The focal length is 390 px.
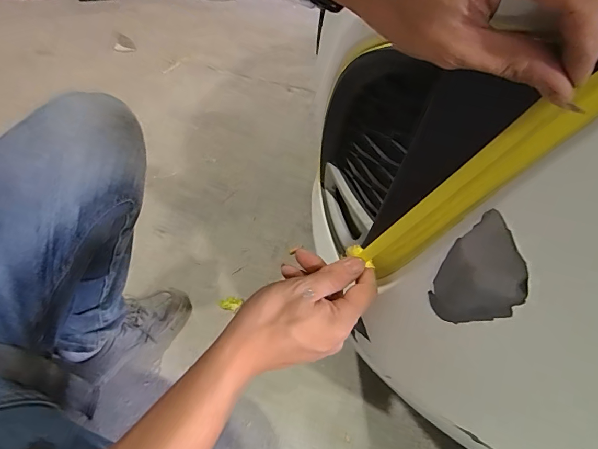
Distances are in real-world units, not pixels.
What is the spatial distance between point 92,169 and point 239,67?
1433 millimetres

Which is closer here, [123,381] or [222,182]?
[123,381]

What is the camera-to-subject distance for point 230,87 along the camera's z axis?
1.61 metres

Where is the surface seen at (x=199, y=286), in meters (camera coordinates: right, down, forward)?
(-0.207, 0.131, 0.853)

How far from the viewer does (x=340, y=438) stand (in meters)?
0.61

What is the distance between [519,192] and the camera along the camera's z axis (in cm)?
31.1

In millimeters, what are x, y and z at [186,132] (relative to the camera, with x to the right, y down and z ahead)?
(-367, -303, 1337)

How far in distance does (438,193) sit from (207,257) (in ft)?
2.39

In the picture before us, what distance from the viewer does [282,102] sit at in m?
1.52

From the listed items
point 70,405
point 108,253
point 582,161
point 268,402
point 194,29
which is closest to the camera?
point 582,161

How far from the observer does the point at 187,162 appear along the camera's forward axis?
3.956 ft

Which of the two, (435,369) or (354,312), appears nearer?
(354,312)

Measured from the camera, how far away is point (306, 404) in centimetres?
65.5

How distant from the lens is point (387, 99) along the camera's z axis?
0.31 metres

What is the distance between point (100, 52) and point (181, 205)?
47.90 inches

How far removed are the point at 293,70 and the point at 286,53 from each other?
182 millimetres

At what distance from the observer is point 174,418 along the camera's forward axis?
26.7 cm

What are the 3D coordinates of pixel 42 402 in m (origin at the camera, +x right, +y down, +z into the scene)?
(-0.219, 0.153, 0.359)

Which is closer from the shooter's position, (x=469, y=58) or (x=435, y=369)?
(x=469, y=58)

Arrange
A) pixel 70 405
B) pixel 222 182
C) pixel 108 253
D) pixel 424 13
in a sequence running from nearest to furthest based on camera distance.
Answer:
pixel 424 13 → pixel 70 405 → pixel 108 253 → pixel 222 182

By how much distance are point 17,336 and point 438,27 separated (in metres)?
0.43

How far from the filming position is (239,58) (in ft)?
5.88

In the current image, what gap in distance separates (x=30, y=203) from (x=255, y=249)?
1.830 ft
